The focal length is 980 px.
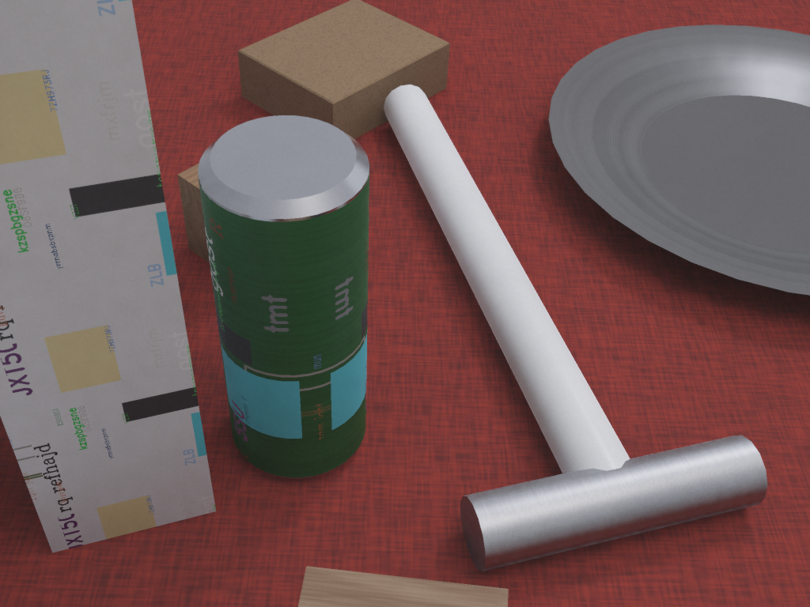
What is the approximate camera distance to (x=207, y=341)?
1.409ft

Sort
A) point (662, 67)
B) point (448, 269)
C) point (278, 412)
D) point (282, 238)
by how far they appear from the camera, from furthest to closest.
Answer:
point (662, 67) → point (448, 269) → point (278, 412) → point (282, 238)

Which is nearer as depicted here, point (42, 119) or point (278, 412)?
point (42, 119)

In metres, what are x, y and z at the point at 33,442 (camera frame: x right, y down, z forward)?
(-0.117, 0.044, 0.310)

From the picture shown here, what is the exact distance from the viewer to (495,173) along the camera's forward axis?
52.8 cm

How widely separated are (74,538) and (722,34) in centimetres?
47.9

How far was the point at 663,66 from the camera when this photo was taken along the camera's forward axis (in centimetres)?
59.1

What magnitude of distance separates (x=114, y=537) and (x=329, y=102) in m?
0.26

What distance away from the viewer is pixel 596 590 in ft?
1.14

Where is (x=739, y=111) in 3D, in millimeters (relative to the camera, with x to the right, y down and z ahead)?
(196, -113, 575)

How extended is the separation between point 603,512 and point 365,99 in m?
0.28

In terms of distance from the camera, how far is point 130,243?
0.890 feet

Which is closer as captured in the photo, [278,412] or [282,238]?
[282,238]

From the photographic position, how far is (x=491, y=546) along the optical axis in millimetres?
336

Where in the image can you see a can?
[290, 288]

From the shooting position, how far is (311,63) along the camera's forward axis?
0.54m

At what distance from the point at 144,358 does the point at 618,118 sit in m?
0.34

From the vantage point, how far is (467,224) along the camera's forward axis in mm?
457
